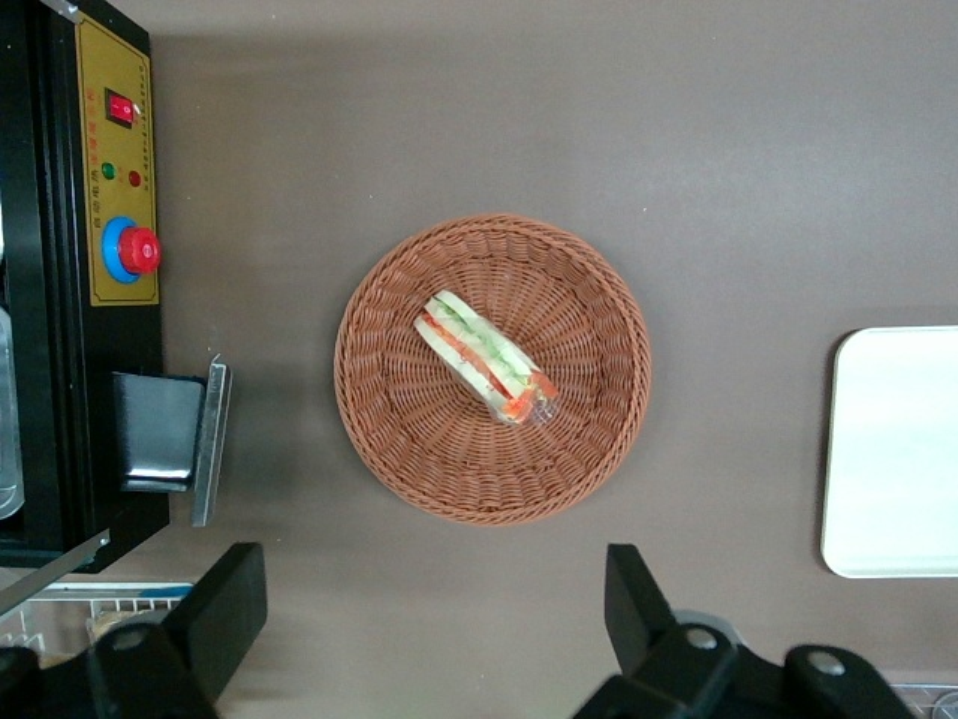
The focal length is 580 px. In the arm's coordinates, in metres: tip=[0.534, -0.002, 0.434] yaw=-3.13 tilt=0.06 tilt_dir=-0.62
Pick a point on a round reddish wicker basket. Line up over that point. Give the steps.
Round reddish wicker basket: at (427, 438)
Going straight down, the gripper lands at: (483, 379)
Offset right in the picture ~ -0.063 m
Offset up in the picture ~ -0.076 m
Picture right, in the arm's axes = (cos(yaw), sin(yaw)) = (cos(-3.13), sin(-3.13)) = (-1.000, -0.012)
Picture up, in the arm's axes = (-sin(yaw), cos(yaw)) = (0.012, -1.000)
Move = offset right * picture right + offset up * picture up = -0.063 * (-1.000, -0.012) + (-0.076) * (0.012, -1.000) = (0.062, 0.077) m
New position = tip + move = (0.534, -0.002) + (0.062, 0.077) = (0.596, 0.075) m
Distance to move = sqrt(0.062**2 + 0.077**2) = 0.099 m
Lined up to begin with (within 0.02 m)? 0.099 >= 0.02, so no
